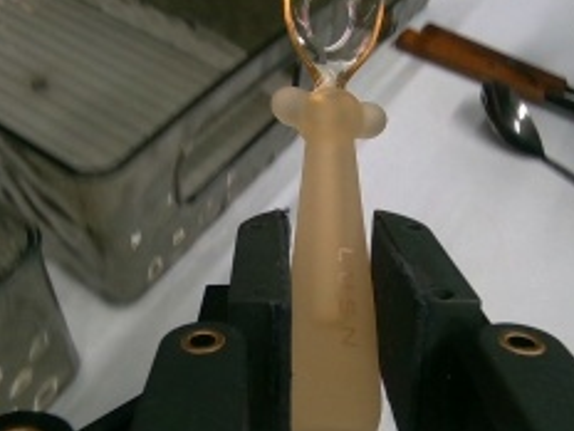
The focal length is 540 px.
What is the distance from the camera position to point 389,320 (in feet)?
0.271

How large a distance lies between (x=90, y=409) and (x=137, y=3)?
0.242 meters

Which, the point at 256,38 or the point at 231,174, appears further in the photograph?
the point at 256,38

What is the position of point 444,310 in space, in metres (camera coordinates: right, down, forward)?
(0.021, 0.013, 0.072)

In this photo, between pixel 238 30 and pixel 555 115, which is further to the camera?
pixel 555 115

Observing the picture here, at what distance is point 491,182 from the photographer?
283 mm

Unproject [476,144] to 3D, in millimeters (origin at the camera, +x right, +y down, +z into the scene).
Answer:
(106, -39, 301)

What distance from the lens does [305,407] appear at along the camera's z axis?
0.248 feet

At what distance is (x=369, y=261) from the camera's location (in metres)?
0.095

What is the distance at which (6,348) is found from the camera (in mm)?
144

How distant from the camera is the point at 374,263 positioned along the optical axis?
0.092 m

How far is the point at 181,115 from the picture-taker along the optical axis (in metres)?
0.173

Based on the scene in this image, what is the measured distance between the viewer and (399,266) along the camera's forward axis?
8.2cm

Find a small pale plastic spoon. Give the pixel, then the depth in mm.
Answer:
(327, 261), 89 mm

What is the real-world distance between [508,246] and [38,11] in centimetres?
30.2

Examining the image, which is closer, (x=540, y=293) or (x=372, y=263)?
(x=372, y=263)

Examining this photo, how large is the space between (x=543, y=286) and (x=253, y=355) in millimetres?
211

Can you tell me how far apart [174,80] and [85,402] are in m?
0.182
